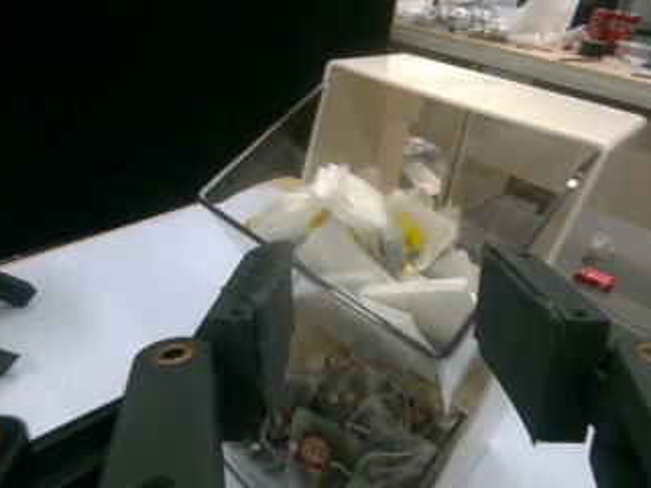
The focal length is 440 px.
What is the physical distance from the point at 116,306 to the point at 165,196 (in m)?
0.98

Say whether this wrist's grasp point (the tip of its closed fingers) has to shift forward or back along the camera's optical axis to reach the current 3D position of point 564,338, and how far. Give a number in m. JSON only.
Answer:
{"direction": "back", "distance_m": 0.044}

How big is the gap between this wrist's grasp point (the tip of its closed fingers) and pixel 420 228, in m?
0.12

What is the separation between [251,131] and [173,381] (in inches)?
56.60

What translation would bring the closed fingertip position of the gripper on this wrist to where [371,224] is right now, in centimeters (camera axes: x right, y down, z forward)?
(0.4, -1.4, 6.3)

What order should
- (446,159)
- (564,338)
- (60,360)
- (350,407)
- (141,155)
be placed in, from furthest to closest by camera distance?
(141,155) → (60,360) → (350,407) → (446,159) → (564,338)

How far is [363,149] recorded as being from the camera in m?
0.27

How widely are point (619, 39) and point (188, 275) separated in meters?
1.66

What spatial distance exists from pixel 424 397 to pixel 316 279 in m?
0.08

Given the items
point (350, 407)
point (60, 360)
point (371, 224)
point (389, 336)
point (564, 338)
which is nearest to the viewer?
point (564, 338)

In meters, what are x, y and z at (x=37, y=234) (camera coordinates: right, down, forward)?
(-0.726, -0.023, 1.144)

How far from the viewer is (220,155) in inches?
55.15

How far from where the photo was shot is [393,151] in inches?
11.01

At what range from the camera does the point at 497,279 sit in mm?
89

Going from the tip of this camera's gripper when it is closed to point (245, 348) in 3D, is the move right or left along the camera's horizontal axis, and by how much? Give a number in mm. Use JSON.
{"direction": "left", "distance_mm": 27}

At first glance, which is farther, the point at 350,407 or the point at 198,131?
the point at 198,131

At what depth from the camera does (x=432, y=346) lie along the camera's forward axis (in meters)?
0.16

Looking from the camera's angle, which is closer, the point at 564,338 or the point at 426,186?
the point at 564,338

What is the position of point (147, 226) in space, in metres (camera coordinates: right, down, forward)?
(-0.210, -0.021, 0.532)

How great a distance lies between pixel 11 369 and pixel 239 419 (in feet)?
1.21

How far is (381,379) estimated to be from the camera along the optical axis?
0.28 metres

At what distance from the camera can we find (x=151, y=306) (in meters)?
0.42

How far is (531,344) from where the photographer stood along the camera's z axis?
7.6 centimetres

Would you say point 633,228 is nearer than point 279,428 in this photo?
No

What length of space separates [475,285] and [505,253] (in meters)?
0.10

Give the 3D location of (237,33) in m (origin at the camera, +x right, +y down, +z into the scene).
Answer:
(-0.242, -0.580, 1.223)

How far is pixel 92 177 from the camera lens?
116.3 cm
